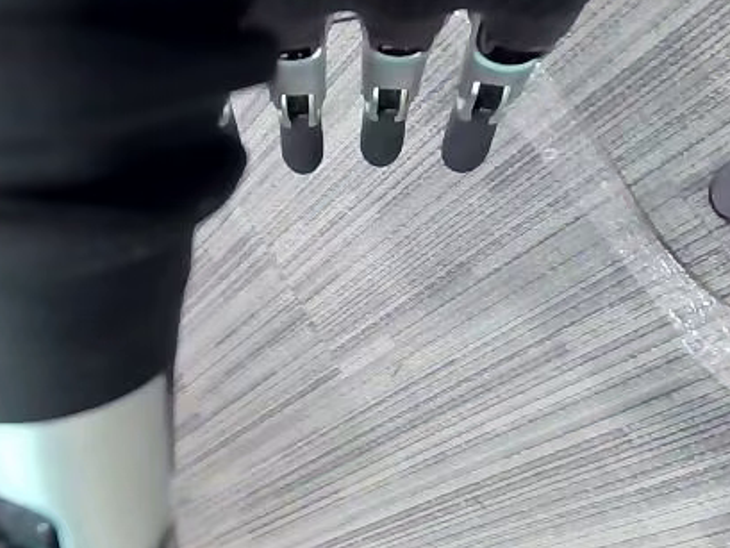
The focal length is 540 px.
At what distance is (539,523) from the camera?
68.2cm

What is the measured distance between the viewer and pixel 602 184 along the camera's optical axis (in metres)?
0.587

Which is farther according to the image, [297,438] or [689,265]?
[297,438]

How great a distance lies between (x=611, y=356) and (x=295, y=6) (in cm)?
62.1

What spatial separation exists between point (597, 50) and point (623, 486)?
0.460m

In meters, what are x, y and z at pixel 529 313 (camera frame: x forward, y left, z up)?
(0.642, -0.185, -0.045)

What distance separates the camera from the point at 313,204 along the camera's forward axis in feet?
2.496

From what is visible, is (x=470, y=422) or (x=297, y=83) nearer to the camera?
(x=297, y=83)

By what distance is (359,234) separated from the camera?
2.401ft

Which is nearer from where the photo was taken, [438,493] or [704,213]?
[704,213]

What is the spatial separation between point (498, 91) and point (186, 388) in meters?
0.953

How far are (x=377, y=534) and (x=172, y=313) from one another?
839 millimetres

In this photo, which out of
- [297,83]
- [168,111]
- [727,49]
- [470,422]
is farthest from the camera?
[470,422]

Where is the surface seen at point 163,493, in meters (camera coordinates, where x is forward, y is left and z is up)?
(0.066, 0.026, -0.028)

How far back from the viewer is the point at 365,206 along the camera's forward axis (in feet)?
2.366

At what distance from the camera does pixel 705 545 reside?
0.599 meters

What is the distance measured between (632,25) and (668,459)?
1.435 ft

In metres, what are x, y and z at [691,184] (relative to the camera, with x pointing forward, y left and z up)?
(0.554, -0.307, 0.085)

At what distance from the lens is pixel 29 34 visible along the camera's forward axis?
1.51 inches

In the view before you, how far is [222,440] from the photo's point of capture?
0.961 m

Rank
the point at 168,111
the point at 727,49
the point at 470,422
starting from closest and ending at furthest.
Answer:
the point at 168,111
the point at 727,49
the point at 470,422

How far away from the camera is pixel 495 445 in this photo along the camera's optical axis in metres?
0.691

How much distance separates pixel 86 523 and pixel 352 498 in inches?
32.57
